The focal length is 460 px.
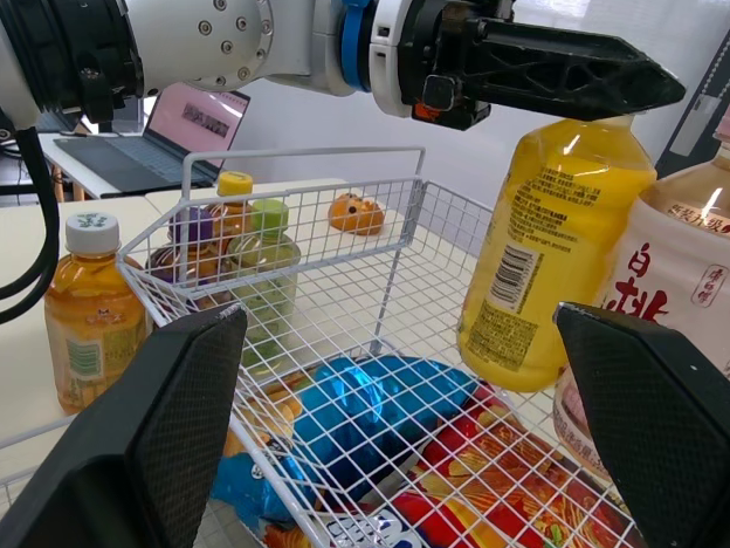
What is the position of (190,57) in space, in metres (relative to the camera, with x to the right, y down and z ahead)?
(-0.074, -0.091, 0.191)

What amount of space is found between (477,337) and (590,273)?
0.06 meters

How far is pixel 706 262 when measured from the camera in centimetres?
15.8

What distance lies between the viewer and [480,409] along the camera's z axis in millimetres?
305

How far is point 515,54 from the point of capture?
0.542 feet

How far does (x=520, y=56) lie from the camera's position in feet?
0.54

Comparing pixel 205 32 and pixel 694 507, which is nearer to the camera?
pixel 694 507

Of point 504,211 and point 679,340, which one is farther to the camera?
point 504,211

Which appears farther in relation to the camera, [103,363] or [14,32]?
[103,363]

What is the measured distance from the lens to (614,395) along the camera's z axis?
0.266ft

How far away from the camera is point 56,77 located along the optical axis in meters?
0.17

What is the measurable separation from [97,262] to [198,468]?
0.26m

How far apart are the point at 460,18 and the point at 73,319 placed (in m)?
0.28

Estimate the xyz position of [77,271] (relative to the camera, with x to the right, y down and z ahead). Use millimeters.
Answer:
(-179, -2, 284)

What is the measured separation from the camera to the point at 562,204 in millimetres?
186

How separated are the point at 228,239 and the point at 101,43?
0.495 feet

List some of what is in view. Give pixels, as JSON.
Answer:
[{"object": "laptop", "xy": [170, 137]}, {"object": "orange toy", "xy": [355, 212]}]

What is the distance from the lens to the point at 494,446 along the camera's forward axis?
0.916 feet
